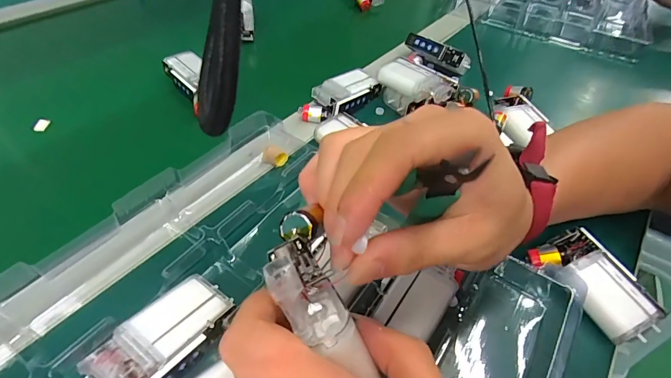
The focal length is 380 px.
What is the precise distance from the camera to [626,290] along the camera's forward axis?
0.852 ft

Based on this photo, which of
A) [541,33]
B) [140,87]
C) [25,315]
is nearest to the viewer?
[25,315]

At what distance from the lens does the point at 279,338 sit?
13.3cm

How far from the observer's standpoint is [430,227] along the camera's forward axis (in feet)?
0.546

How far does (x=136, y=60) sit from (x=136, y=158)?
0.179 m

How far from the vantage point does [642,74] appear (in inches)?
20.08

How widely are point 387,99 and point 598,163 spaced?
0.220 m

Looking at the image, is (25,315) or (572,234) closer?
(25,315)

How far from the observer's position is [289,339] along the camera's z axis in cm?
13.4

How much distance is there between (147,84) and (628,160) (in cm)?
71.8

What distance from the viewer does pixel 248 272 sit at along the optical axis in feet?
0.879

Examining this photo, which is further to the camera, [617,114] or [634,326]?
[617,114]

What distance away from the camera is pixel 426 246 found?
162mm

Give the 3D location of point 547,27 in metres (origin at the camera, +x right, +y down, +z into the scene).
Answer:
(0.300, -0.228, 0.540)

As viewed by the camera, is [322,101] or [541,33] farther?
[541,33]

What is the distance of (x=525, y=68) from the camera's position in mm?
554

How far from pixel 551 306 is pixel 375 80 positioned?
27.3cm

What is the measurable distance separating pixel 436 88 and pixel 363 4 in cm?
30.1

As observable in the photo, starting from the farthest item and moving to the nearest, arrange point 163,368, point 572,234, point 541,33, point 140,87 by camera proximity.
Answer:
point 140,87, point 541,33, point 572,234, point 163,368

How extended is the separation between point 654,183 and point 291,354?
295mm

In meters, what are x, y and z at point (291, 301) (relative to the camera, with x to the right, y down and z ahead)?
(-0.016, 0.040, 0.136)

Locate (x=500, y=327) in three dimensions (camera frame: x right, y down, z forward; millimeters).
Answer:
(112, 94, 258)

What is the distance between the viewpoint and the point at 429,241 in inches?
6.40
